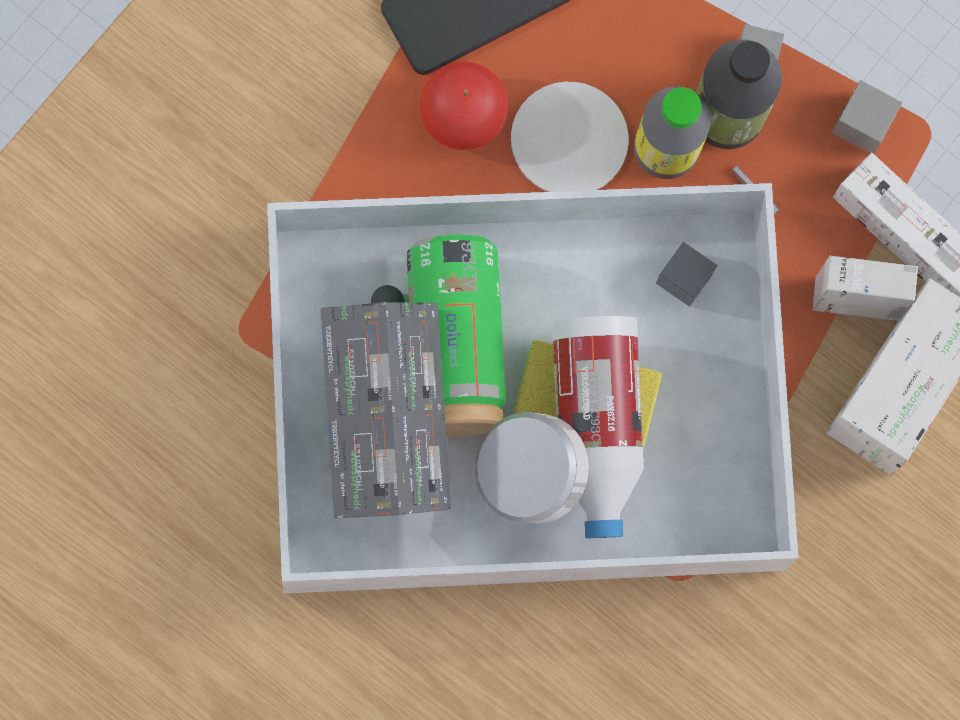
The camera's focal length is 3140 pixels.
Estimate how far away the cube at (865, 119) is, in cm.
255.5
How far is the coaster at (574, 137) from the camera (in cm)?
257.2
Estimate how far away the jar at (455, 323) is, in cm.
249.6
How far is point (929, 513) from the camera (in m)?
2.526
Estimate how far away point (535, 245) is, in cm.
255.2
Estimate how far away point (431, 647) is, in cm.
248.9
